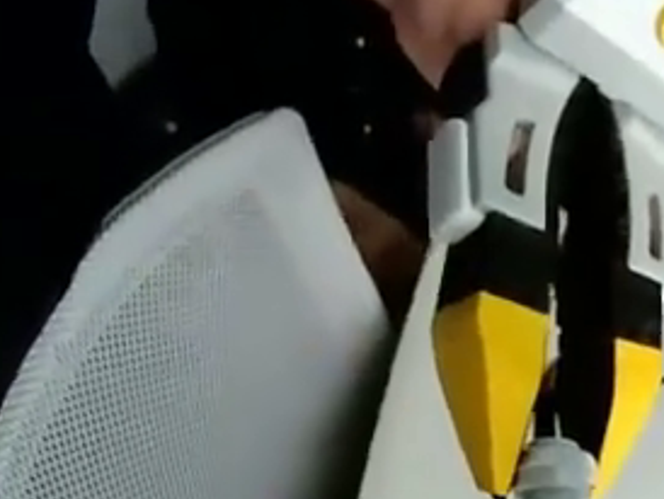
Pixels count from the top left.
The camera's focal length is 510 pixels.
Compare the depth of pixel 318,376 and pixel 202,180. Which is farther? Tell me briefly. Answer: pixel 318,376
What's the depth of pixel 485,158 in this frame? Tell me briefly. Answer: It's 127 mm away.
checking depth order, pixel 551,122 or pixel 347,316 nearer the camera? Tell me briefly. Answer: It's pixel 551,122.
In this picture, how far from the camera is pixel 318,199? Tell me briefly. Answer: It's roughly 336 mm from the lens.
